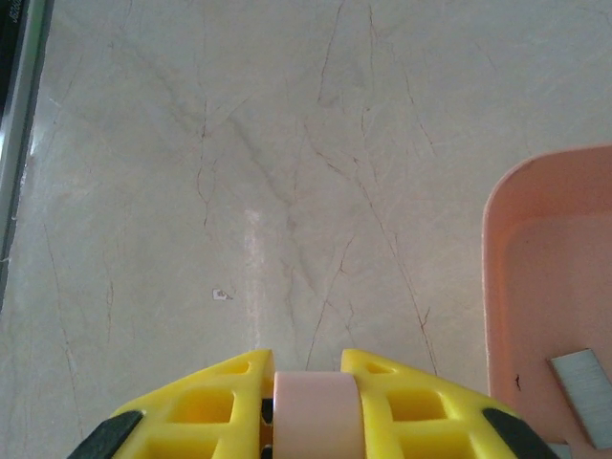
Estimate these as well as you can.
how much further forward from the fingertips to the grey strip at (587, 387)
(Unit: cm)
1.3 cm from the fingertips.
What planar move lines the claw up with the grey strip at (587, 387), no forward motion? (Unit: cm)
The move is 8.6 cm to the right and 2.1 cm down.
